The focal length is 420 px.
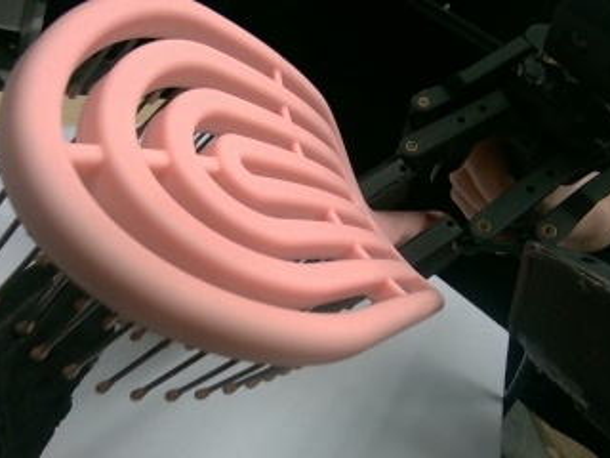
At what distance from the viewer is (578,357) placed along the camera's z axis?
79mm

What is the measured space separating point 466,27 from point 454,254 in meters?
1.203

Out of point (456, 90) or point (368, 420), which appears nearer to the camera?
point (456, 90)

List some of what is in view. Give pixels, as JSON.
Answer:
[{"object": "pink brush", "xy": [185, 201]}]

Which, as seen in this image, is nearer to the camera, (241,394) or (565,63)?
(565,63)

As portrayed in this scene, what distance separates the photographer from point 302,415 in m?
0.287

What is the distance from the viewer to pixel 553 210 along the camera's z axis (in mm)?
153

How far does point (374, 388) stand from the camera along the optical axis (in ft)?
1.147

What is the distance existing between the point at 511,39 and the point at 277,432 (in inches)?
49.03

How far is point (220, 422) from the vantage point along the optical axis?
249mm

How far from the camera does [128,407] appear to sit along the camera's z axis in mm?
224

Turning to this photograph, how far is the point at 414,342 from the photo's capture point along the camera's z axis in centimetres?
43.5

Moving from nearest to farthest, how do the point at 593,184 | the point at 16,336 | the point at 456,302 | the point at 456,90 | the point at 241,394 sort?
the point at 16,336
the point at 593,184
the point at 456,90
the point at 241,394
the point at 456,302

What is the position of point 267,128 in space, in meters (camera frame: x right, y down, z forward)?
(-0.009, -0.023, 0.094)

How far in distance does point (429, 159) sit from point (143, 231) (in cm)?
14.3

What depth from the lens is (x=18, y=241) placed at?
0.868 feet

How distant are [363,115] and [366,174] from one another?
1.211 m

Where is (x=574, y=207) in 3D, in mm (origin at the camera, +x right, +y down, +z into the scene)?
(95, -8, 153)
